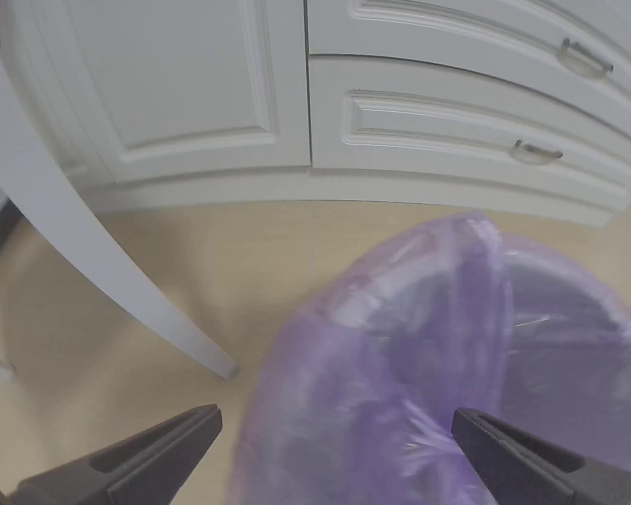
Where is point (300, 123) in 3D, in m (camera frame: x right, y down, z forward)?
(-0.024, -0.196, 0.376)

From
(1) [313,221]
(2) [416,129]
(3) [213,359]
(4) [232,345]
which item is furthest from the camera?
(1) [313,221]

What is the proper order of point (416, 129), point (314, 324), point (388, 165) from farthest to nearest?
point (388, 165) → point (416, 129) → point (314, 324)

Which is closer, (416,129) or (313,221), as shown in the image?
(416,129)

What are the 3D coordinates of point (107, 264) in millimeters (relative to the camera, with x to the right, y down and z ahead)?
(-117, 3, 123)

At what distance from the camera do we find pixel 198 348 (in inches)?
8.93

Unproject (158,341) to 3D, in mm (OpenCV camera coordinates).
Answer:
(-235, 124, 333)

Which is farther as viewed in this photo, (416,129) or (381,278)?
(416,129)

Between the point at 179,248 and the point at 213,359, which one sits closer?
the point at 213,359

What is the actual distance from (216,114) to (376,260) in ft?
1.235

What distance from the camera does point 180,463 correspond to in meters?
0.059

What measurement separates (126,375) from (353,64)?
53.1cm

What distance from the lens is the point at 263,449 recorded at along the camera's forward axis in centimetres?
6.6

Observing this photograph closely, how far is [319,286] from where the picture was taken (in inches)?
15.10

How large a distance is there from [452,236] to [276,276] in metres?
0.319

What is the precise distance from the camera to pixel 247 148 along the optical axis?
1.346 feet

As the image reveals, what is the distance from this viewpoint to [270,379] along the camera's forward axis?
84 mm

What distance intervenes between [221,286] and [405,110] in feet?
1.264

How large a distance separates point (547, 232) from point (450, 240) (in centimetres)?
57.1

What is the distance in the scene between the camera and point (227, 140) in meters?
0.402

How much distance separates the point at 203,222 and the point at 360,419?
480 mm

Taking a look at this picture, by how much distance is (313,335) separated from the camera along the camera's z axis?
0.090 meters

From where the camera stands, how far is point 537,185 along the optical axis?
40.6cm
